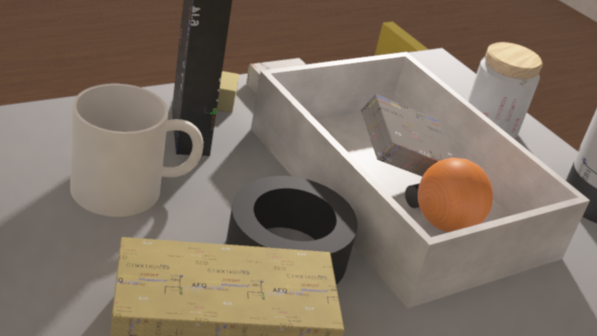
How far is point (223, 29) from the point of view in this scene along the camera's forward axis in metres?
0.812

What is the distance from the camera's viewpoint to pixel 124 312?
2.001 ft

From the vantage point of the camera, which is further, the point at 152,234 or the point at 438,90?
the point at 438,90

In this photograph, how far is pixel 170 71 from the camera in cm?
290.8

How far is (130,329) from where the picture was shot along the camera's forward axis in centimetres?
61.3

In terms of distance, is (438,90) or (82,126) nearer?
(82,126)

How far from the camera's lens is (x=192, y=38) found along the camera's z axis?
2.665 feet

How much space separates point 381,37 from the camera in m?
2.930

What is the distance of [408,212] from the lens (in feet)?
2.861

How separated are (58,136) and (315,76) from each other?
28.4 centimetres

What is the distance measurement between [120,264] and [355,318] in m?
0.212

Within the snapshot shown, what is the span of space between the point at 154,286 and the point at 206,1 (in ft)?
0.950

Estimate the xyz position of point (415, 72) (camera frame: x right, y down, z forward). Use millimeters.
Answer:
(136, -111, 994)

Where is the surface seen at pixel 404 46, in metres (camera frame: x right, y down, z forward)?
(0.354, -0.404, 2.832)

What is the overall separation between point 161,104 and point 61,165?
12.9 cm

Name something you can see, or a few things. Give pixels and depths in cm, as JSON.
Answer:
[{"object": "jar", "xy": [506, 85], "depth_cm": 97.7}, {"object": "box", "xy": [404, 136], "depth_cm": 85.0}]

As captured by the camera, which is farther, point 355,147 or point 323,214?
point 355,147

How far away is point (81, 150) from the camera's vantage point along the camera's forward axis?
0.760m
